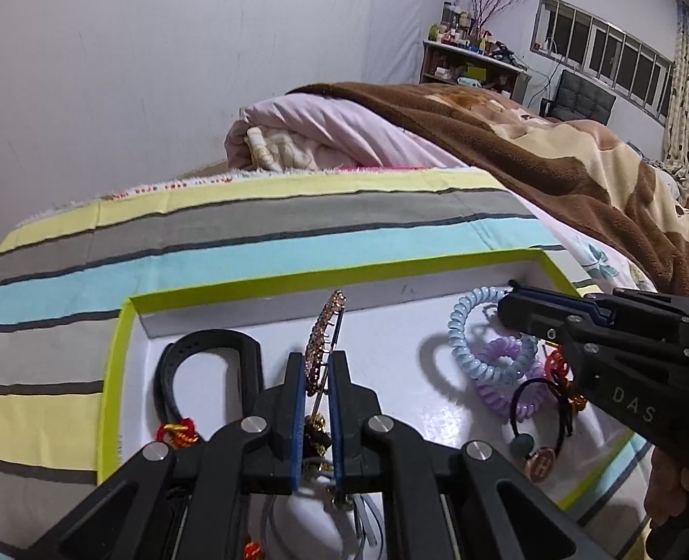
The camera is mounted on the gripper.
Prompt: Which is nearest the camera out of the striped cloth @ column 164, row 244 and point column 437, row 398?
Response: Point column 437, row 398.

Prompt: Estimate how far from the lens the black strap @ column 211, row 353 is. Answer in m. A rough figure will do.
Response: 0.15 m.

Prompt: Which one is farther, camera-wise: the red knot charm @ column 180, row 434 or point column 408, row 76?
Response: Point column 408, row 76.

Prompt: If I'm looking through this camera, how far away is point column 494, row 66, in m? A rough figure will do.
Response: 1.71 m.

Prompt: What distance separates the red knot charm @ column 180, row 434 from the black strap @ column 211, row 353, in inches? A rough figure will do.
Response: 2 in.

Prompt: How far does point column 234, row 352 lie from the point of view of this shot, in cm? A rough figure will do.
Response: 16 cm.

